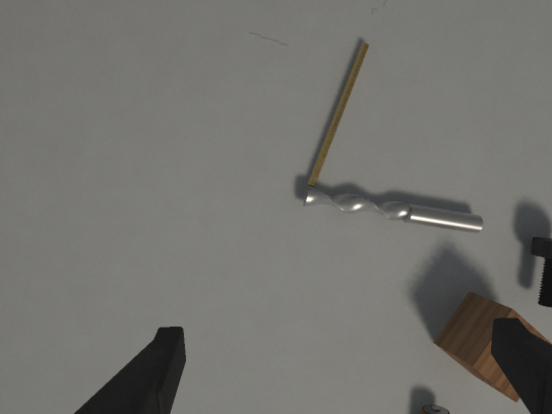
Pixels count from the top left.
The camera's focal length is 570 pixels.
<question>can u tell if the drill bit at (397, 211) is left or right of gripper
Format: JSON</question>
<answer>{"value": "right"}</answer>
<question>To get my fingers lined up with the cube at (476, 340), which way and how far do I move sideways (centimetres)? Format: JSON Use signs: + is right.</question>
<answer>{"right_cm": 9}</answer>
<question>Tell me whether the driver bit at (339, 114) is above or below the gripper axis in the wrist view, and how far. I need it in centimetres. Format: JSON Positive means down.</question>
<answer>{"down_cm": -3}</answer>
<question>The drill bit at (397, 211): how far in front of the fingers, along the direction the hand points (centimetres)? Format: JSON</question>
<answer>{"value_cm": 16}</answer>
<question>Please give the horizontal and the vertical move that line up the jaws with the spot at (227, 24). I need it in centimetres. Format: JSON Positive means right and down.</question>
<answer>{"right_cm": -4, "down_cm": -7}</answer>
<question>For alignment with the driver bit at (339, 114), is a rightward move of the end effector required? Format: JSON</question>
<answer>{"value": true}</answer>
